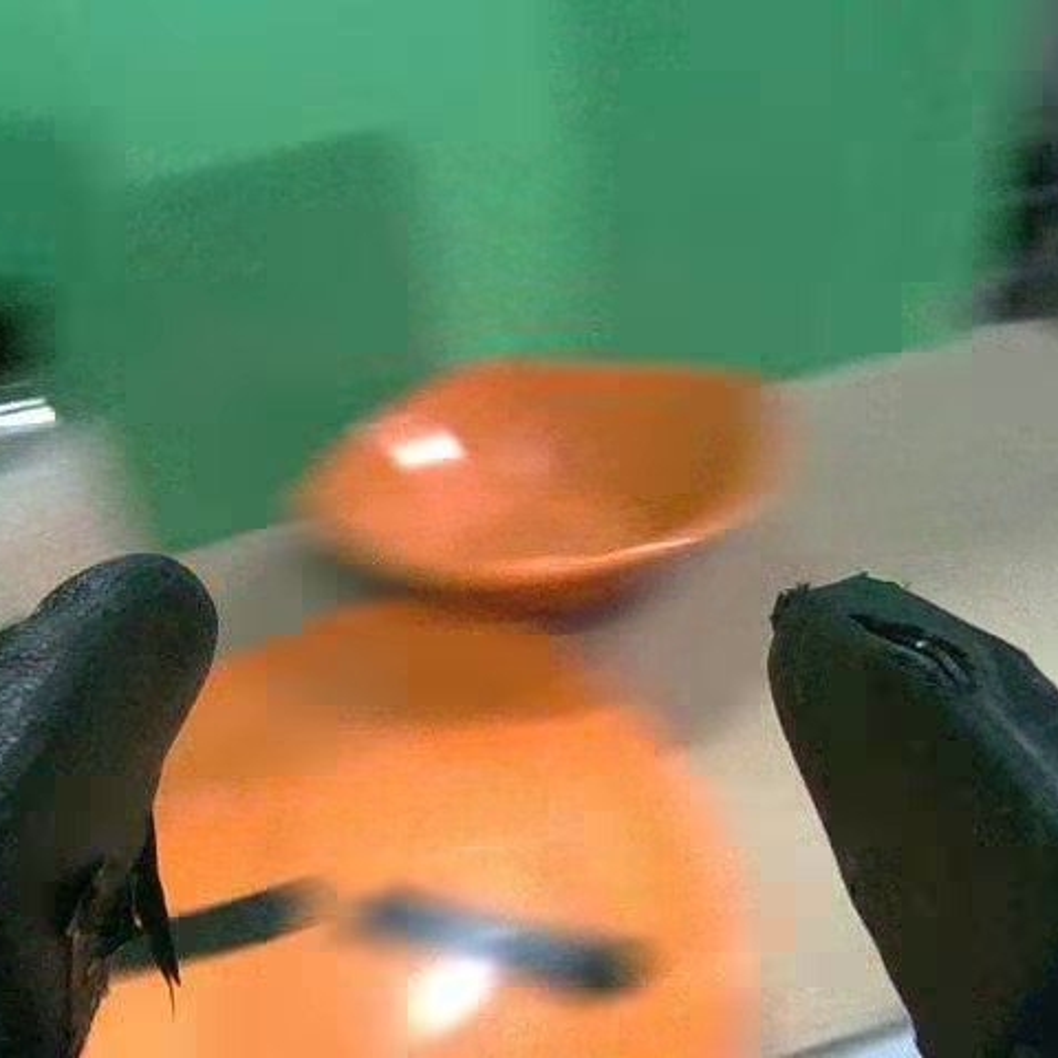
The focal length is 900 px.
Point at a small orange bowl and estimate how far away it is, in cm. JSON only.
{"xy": [519, 486], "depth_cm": 45.7}
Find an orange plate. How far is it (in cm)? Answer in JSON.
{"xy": [536, 805], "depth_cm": 29.3}
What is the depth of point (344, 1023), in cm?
24.9
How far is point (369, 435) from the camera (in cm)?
43.4
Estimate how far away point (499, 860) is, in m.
0.282
